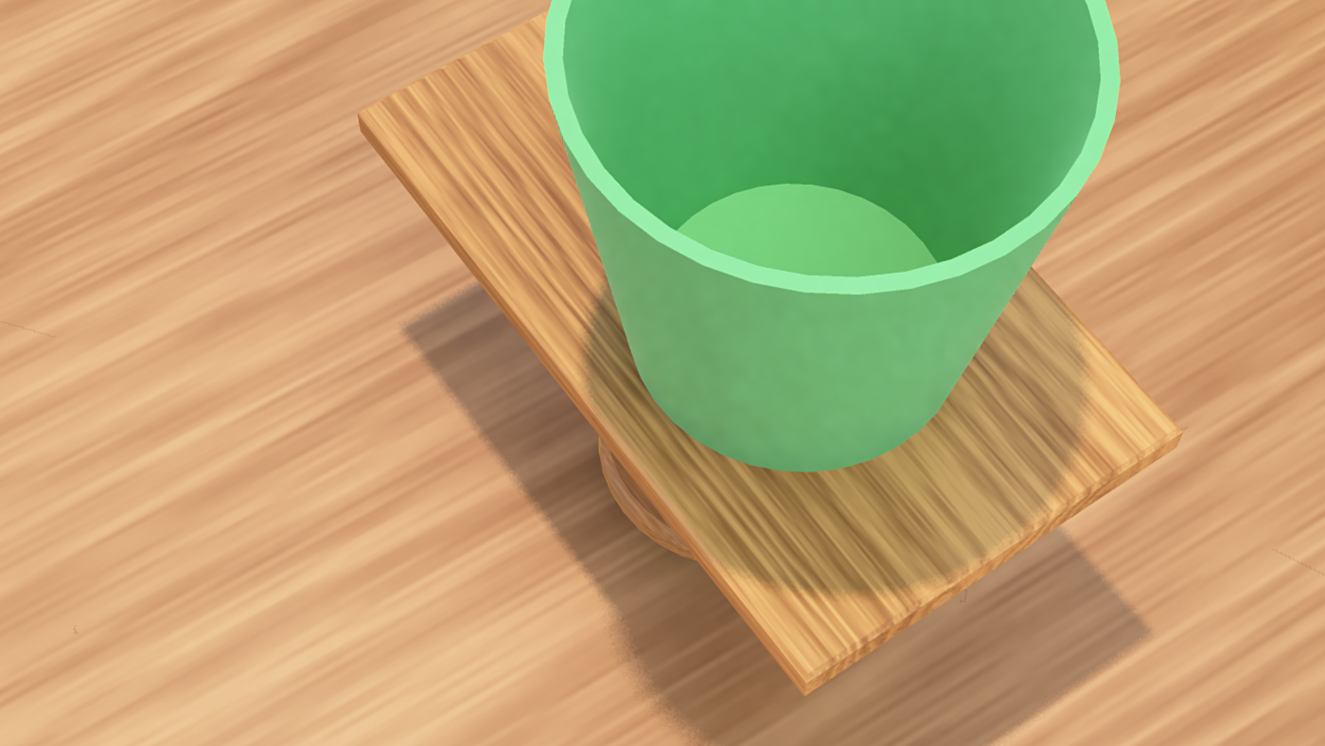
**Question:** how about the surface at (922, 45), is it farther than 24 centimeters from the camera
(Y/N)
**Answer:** Y

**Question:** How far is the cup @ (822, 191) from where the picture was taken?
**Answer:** 44.7 centimeters

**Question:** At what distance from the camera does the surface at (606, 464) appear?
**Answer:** 49.6 centimeters

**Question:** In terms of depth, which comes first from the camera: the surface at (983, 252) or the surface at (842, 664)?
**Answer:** the surface at (983, 252)

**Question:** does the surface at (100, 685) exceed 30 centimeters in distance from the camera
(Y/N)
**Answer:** Y

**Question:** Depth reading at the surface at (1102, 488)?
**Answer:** 42.3 centimeters

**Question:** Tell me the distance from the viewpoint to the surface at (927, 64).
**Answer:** 41.5 centimeters

